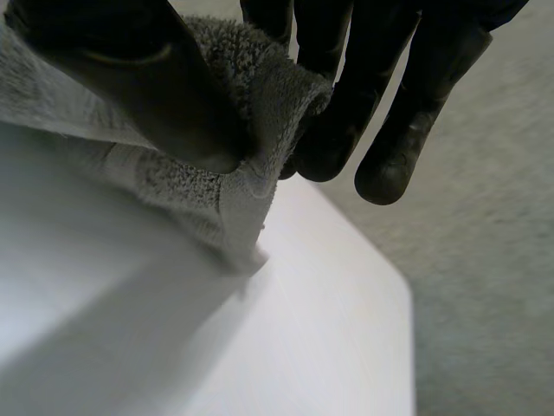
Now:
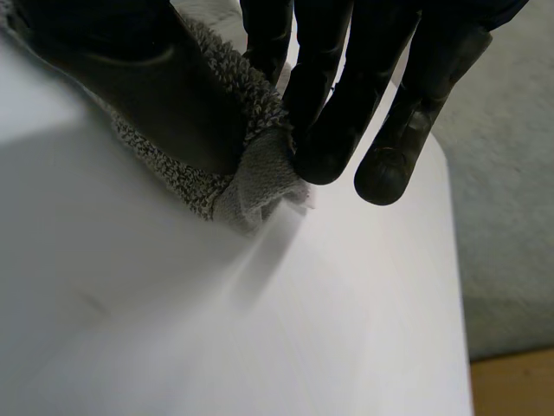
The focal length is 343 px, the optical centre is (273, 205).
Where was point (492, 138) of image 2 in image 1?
[463, 268]
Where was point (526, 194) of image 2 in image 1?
[506, 319]
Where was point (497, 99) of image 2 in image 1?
[459, 235]
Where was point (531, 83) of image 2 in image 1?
[486, 223]
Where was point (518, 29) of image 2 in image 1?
[463, 180]
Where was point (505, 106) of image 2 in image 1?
[468, 241]
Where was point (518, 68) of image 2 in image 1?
[471, 211]
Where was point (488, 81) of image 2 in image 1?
[448, 220]
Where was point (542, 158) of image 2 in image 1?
[512, 286]
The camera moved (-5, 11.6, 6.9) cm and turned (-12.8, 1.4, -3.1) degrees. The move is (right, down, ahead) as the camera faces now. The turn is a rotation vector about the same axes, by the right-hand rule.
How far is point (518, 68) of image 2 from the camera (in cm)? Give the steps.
Match in image 1: (471, 211)
Lens distortion: small
With the camera's turn undone = (471, 211) rotated by (12.8, -1.4, 3.1) degrees = (465, 145)
Shift in y = 145 − 68 = 77 px
Pixels from centre = 145 − 205 = -60 px
Depth = (focal length × move down − pixels from centre × move ahead) / shift = (343 × 11.6 − (-60) × 6.9) / 77 = (3978.8 − (-414)) / 77 = 4392.8 / 77 = 57.0 cm
